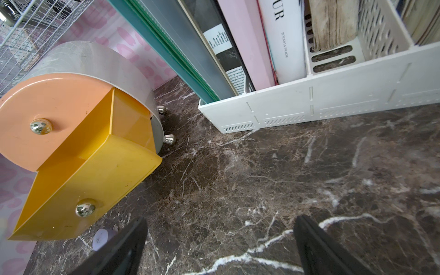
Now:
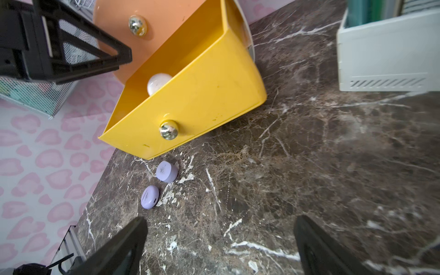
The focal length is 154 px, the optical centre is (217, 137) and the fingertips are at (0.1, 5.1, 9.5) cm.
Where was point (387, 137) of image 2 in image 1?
[247, 161]
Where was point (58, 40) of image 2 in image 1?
out of view
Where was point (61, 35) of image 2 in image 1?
out of view
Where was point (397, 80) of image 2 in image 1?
[243, 125]
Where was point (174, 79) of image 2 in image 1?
[77, 172]
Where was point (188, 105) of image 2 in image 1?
[97, 183]
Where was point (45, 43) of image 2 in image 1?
out of view
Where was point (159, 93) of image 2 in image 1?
[67, 184]
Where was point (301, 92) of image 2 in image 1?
[202, 137]
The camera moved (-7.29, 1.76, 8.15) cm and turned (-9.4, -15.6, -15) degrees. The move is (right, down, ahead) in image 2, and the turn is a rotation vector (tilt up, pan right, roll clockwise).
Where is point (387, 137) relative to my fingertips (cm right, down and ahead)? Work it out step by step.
Same point in image 1: (247, 161)
Lens distortion: small
With the camera's turn undone = (247, 161) rotated by (9.4, 15.6, 15) degrees = (288, 150)
Shift in x = 288 - 387 = -99 px
Pixels from centre = 288 - 217 = 71 px
Depth = (focal length * move right - pixels from centre * move ahead) / shift = (154 * (-7.29) - 71 * 8.15) / (-99) = (-1122.66 - 578.65) / (-99) = -1701.31 / (-99) = 17.2 cm
Right of the camera = (x - centre x) * depth / focal length = (387 - 217) * 17.2 / 154 = 19.0 cm
Down from the camera = (y - centre y) * depth / focal length = (137 - 137) * 17.2 / 154 = 0.0 cm
Offset = (right, down, depth) - fingertips = (19.0, 0.0, 17.2) - (0.1, 5.1, 9.5) = (18.9, -5.1, 7.7) cm
Between the fingers? no
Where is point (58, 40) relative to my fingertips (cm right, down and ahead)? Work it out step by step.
Same point in image 1: out of view, so can't triangulate
Estimated depth ≈ 13.1 cm
Right of the camera ≈ -13.6 cm
Down from the camera ≈ -7.7 cm
Offset = (right, down, depth) - fingertips = (-13.6, -7.7, 13.1) - (0.1, 5.1, 9.5) = (-13.7, -12.8, 3.6) cm
Between the fingers? no
